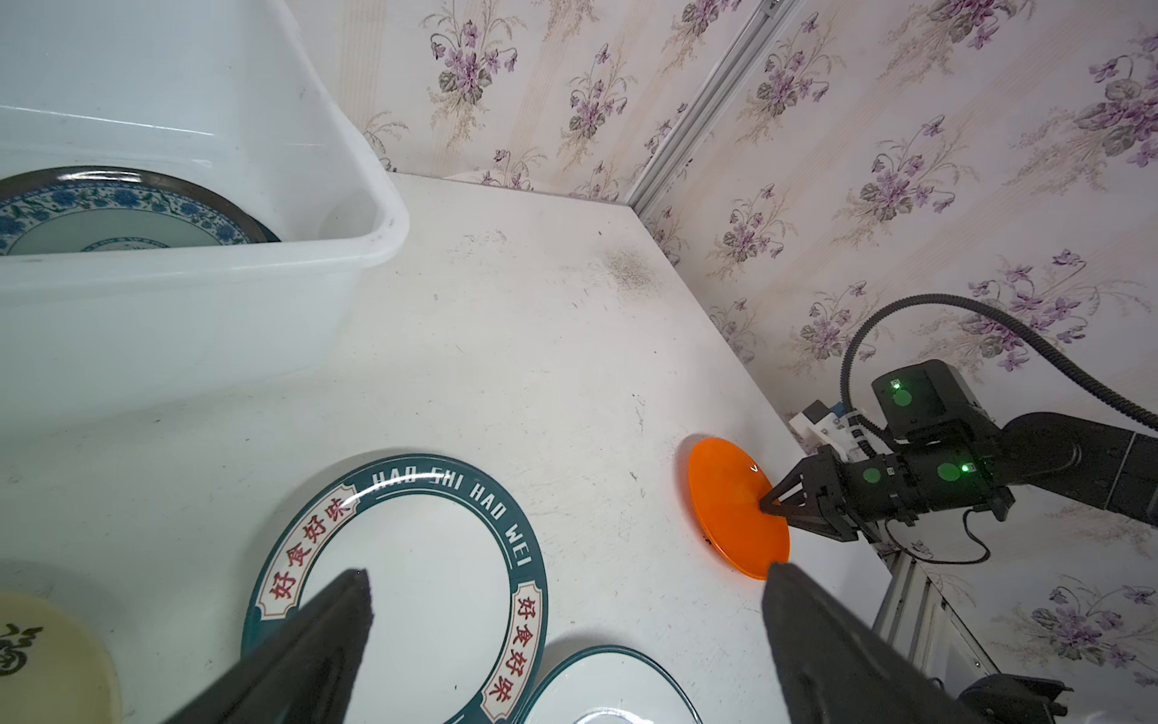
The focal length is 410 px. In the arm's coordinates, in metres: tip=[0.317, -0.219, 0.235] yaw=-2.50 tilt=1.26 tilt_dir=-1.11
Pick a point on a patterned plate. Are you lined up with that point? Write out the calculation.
Patterned plate: pixel (444, 546)
Where the gripper would land if it went straight down: (394, 686)
Error right in the picture: about 0.013 m
Error up in the picture: about 0.076 m
Picture right, in the arm's axes = (cos(yaw), sin(yaw)) = (cos(-2.50), sin(-2.50)) = (-0.801, -0.598)
Picture up, in the arm's axes = (-sin(yaw), cos(yaw)) = (0.598, -0.801)
Move = error right * picture right + error up * picture up = 0.013 * (-0.801, -0.598) + 0.076 * (0.598, -0.801) = (0.035, -0.069) m
Goal = tip + move = (0.317, -0.219) + (0.035, -0.069) = (0.352, -0.288) m
Distance to move = sqrt(0.035^2 + (-0.069)^2) = 0.077 m
Lined up (within 0.02 m)? 0.077 >= 0.02, so no
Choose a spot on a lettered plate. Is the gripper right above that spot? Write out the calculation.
Lettered plate: pixel (608, 685)
Where the gripper would land if it went straight down: (394, 686)
Error right in the picture: about 0.148 m
Error up in the picture: about 0.006 m
Picture right, in the arm's axes = (cos(yaw), sin(yaw)) = (cos(-2.50), sin(-2.50)) = (-0.801, -0.598)
Picture up, in the arm's axes = (-sin(yaw), cos(yaw)) = (0.598, -0.801)
Move = error right * picture right + error up * picture up = 0.148 * (-0.801, -0.598) + 0.006 * (0.598, -0.801) = (-0.115, -0.093) m
Goal = tip + move = (0.317, -0.219) + (-0.115, -0.093) = (0.202, -0.312) m
Distance to move = sqrt((-0.115)^2 + (-0.093)^2) = 0.148 m
Lined up (within 0.02 m)? 0.148 >= 0.02, so no
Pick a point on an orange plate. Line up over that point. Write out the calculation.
Orange plate: pixel (730, 484)
Where the gripper would land if it went straight down: (394, 686)
Error right in the picture: about 0.333 m
Error up in the picture: about 0.193 m
Picture right, in the arm's axes = (cos(yaw), sin(yaw)) = (cos(-2.50), sin(-2.50)) = (-0.801, -0.598)
Picture up, in the arm's axes = (-sin(yaw), cos(yaw)) = (0.598, -0.801)
Move = error right * picture right + error up * picture up = 0.333 * (-0.801, -0.598) + 0.193 * (0.598, -0.801) = (-0.151, -0.354) m
Goal = tip + move = (0.317, -0.219) + (-0.151, -0.354) = (0.166, -0.573) m
Distance to move = sqrt((-0.151)^2 + (-0.354)^2) = 0.385 m
Already lined up (within 0.02 m)? 0.385 >= 0.02, so no
